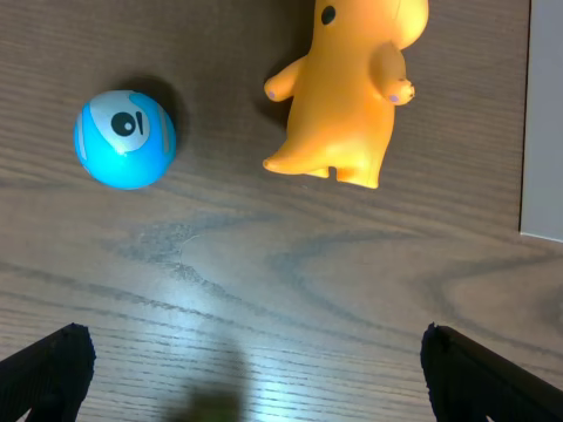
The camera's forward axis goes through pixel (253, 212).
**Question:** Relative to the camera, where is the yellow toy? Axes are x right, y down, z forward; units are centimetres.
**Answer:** 5.0, -7.0, 20.6

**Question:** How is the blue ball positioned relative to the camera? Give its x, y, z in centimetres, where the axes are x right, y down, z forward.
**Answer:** -7.0, -4.4, 20.5

